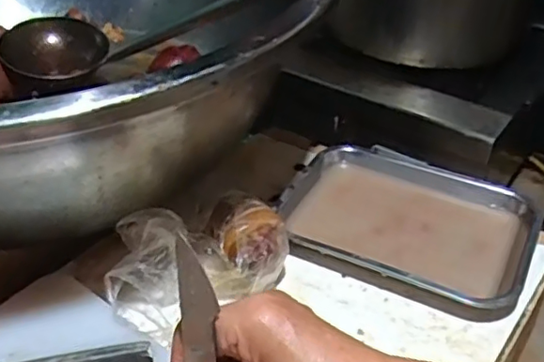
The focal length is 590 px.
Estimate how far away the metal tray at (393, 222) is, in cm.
58.5
